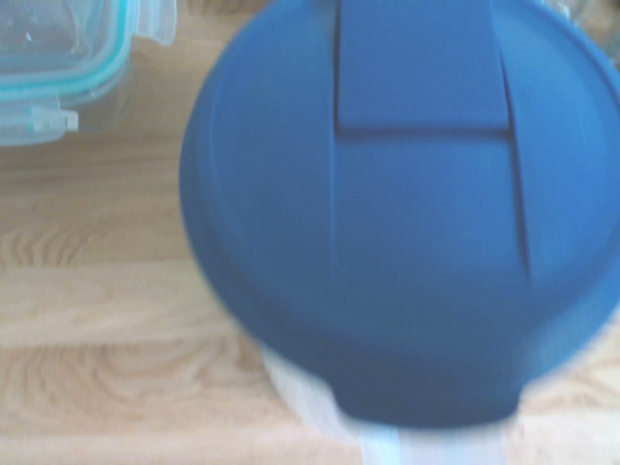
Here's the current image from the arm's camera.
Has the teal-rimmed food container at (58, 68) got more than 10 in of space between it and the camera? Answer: yes
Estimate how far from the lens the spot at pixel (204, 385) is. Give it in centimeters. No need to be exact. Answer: 36 cm
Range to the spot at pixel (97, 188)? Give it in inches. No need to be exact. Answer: 17 in
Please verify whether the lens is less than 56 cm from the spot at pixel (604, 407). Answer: yes
